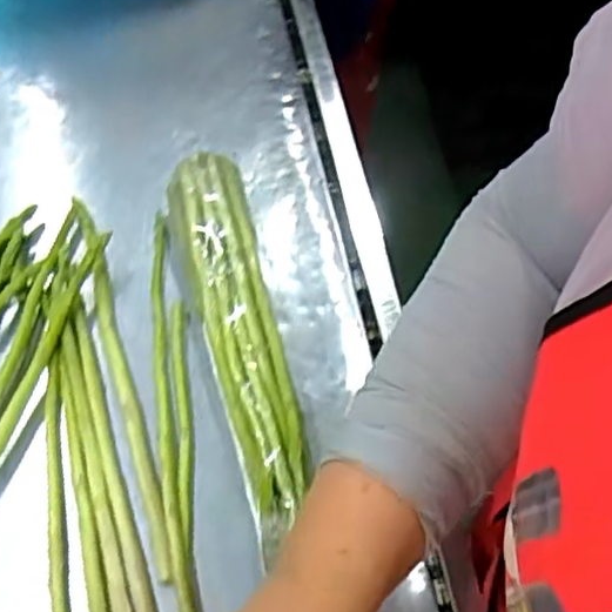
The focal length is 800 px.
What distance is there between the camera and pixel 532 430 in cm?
28.7

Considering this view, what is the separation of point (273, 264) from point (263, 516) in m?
0.217

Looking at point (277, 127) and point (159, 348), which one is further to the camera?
point (277, 127)

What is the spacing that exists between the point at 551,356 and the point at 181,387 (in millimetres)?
352

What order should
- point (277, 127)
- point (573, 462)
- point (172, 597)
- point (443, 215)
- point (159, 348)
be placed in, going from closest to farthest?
point (573, 462)
point (172, 597)
point (159, 348)
point (277, 127)
point (443, 215)

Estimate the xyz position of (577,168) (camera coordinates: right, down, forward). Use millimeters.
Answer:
(113, -57, 337)

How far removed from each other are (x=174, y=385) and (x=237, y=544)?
12.8 centimetres

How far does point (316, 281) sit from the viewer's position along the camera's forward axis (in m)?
0.632

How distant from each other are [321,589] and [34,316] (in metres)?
0.377

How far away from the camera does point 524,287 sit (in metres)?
0.362

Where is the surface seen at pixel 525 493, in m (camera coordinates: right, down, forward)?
(0.077, 0.066, 0.281)

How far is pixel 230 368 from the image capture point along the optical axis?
0.555 m

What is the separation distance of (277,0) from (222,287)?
350 millimetres

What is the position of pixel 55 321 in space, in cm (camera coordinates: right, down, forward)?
(-18.2, 1.1, 58.3)

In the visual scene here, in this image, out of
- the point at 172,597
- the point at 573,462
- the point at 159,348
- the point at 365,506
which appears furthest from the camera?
the point at 159,348

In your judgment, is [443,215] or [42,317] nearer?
[42,317]

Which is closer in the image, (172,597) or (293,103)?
(172,597)

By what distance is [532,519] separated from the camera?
27.6cm

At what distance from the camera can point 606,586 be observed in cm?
23.9

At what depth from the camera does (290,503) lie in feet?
1.639

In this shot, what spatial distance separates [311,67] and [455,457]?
1.528 feet

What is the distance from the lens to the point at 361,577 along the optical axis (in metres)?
0.329

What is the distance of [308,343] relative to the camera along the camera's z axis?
60.0 centimetres
